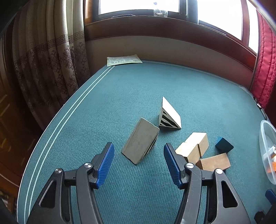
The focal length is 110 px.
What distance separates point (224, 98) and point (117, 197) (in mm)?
377

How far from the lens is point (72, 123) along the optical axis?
0.178 m

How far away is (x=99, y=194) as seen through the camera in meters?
0.100

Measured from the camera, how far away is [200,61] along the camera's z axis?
0.417m

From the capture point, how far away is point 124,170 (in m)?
0.126

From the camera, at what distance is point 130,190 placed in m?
0.108

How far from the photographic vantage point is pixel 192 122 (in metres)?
0.185

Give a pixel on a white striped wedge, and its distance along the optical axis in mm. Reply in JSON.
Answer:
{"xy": [169, 115], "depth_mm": 158}

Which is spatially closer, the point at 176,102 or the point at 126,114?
the point at 126,114

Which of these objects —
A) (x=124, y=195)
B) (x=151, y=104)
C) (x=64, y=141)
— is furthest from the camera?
(x=151, y=104)

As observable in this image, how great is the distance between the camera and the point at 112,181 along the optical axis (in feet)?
0.375

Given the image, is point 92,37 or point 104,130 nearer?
point 104,130

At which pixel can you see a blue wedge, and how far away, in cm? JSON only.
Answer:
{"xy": [223, 144], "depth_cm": 13.2}

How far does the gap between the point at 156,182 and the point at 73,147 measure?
0.135 m

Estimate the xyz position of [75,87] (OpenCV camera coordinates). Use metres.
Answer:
(-0.370, -0.176, 0.527)

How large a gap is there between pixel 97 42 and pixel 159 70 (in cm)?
40.4

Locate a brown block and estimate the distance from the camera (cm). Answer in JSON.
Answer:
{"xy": [215, 161], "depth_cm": 11.4}

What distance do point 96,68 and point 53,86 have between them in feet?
1.054

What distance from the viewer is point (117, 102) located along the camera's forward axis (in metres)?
0.222

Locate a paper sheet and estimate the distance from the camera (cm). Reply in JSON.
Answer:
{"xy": [123, 60], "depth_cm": 41.0}

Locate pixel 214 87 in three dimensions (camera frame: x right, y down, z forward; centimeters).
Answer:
(27.1, -10.6, 29.7)

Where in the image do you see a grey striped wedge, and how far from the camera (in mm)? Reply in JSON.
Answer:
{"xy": [140, 145], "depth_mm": 131}
